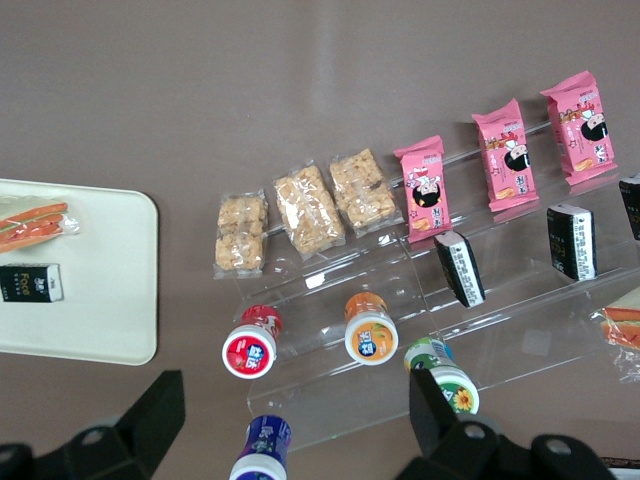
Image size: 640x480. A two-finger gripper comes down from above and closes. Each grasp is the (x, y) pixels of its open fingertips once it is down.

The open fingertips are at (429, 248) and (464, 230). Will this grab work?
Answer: Yes

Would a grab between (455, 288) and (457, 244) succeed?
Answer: No

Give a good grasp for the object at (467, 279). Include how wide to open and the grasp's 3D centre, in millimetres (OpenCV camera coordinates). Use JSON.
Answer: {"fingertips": [[434, 274], [478, 258]], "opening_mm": 52, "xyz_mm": [149, 30, 434]}

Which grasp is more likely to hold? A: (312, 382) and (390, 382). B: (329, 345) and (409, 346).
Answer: B

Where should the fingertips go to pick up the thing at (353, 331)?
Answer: [[335, 335], [402, 322]]

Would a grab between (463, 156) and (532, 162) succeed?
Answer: Yes

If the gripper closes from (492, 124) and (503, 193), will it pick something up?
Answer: No

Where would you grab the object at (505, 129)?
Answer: [[463, 164], [533, 159]]

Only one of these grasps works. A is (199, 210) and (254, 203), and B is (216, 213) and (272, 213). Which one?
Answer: B

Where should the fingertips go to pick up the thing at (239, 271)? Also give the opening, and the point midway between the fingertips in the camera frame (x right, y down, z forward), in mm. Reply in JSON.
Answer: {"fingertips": [[212, 233], [273, 236]], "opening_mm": 83, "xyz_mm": [-110, -7, 524]}

